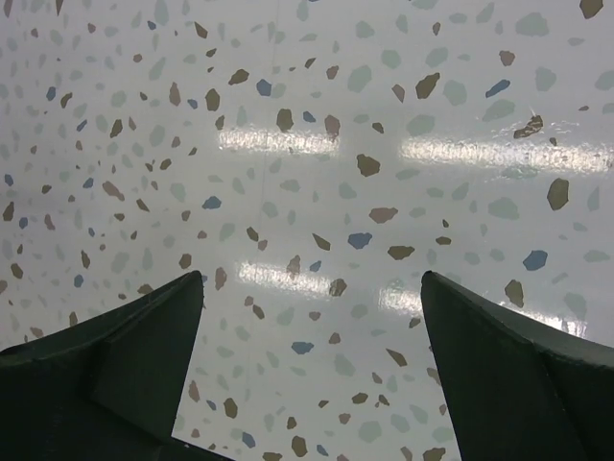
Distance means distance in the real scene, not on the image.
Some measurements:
spatial distance point (486, 50) to point (579, 56):
5 cm
lens-to-point (180, 197) distance:
34 cm
estimated depth of point (298, 313):
31 cm
depth at point (503, 163):
25 cm
point (486, 50) camera range:
25 cm
point (166, 27) camera range:
33 cm
point (298, 313) → point (166, 27) length:
28 cm
camera-to-point (584, 170) distance:
24 cm
